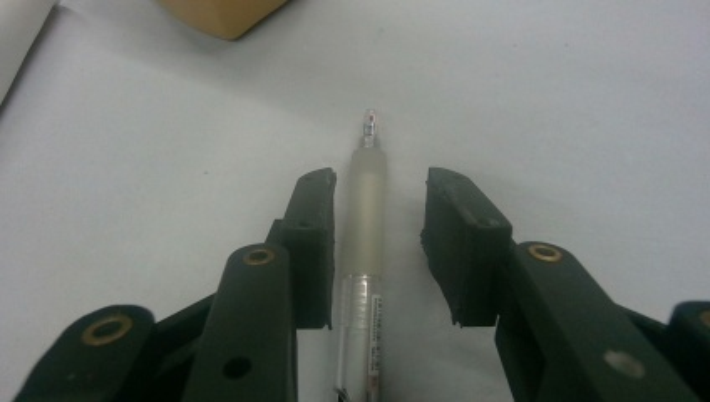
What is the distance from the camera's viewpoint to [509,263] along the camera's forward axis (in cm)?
7.1

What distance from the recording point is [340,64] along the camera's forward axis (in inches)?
5.33

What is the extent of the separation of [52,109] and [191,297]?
94mm

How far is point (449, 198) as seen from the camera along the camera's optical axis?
0.083 metres

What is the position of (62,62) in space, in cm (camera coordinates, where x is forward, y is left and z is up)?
(14.3, 11.6, 5.5)

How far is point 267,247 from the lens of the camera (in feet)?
0.236

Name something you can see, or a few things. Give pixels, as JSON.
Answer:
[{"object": "clear pen", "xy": [364, 277]}]

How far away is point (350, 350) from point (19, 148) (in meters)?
0.139

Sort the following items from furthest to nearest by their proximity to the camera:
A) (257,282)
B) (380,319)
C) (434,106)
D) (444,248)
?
(434,106) > (380,319) > (444,248) > (257,282)

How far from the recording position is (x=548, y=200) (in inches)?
4.52

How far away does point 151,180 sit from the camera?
0.125 m

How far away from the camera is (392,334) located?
105 mm

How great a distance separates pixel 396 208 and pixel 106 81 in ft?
0.397

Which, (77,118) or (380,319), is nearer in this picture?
(380,319)

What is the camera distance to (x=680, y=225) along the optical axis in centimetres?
11.0

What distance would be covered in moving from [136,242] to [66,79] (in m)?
0.077

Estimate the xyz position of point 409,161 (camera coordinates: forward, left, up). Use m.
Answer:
(0.121, -0.018, 0.013)

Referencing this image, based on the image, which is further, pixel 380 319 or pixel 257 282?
pixel 380 319
